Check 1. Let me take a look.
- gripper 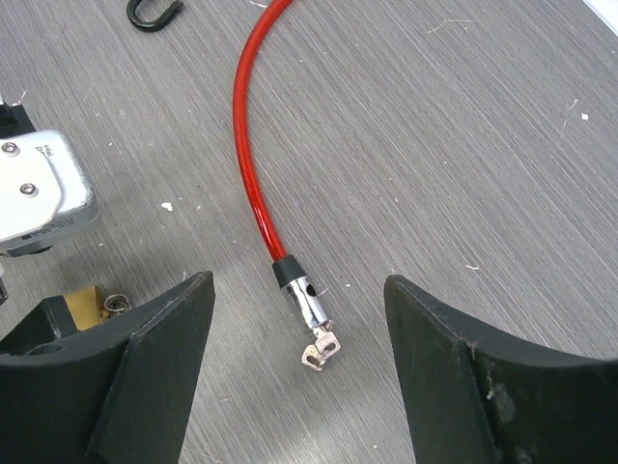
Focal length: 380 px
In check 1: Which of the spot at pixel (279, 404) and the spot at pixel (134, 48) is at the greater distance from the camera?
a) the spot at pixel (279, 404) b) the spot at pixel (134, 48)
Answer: b
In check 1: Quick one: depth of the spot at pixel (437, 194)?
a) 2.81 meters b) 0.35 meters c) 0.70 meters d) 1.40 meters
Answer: b
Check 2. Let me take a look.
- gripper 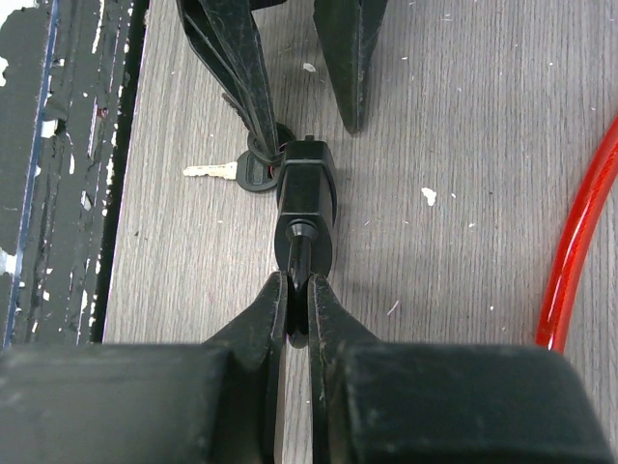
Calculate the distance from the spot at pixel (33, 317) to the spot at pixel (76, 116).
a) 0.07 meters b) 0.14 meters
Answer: b
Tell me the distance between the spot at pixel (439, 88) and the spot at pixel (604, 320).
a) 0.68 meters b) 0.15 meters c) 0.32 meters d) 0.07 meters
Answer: b
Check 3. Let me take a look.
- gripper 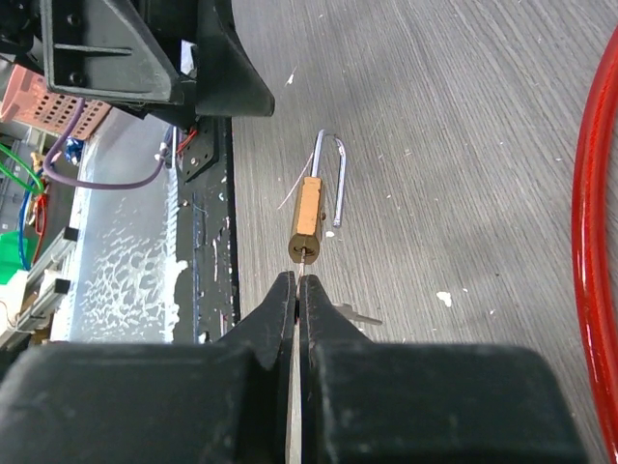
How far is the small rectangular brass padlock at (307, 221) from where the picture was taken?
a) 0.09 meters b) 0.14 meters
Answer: b
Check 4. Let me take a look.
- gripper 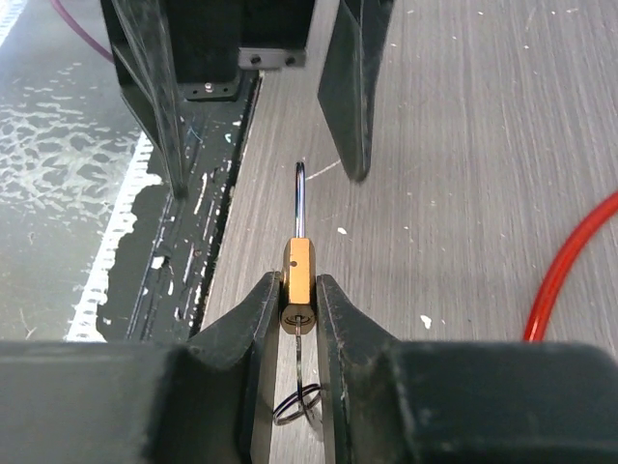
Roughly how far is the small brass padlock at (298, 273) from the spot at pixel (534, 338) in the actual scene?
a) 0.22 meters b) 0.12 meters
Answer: a
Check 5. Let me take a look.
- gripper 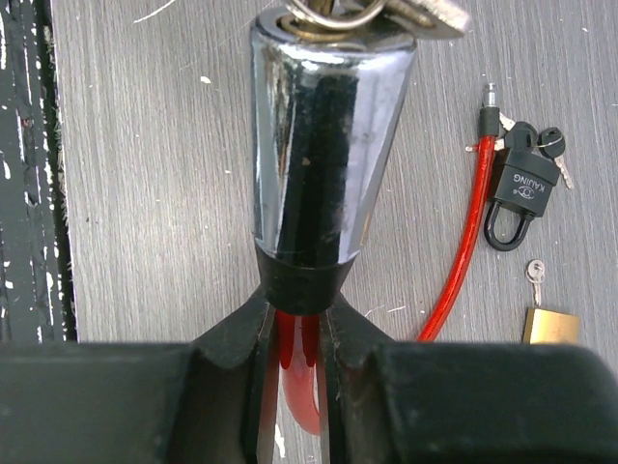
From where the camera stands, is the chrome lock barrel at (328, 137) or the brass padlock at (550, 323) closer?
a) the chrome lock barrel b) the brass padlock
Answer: a
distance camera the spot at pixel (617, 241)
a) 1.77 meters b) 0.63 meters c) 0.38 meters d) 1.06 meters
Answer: c
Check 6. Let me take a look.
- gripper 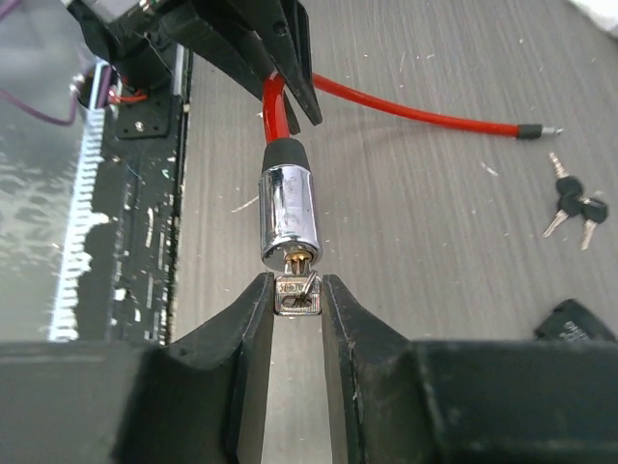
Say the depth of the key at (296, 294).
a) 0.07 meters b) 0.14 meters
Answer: b
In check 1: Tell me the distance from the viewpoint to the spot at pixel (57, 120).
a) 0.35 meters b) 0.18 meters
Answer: a
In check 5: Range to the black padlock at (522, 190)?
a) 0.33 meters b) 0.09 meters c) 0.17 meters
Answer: a
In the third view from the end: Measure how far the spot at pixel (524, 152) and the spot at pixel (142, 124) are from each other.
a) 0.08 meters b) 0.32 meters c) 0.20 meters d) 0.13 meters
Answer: b
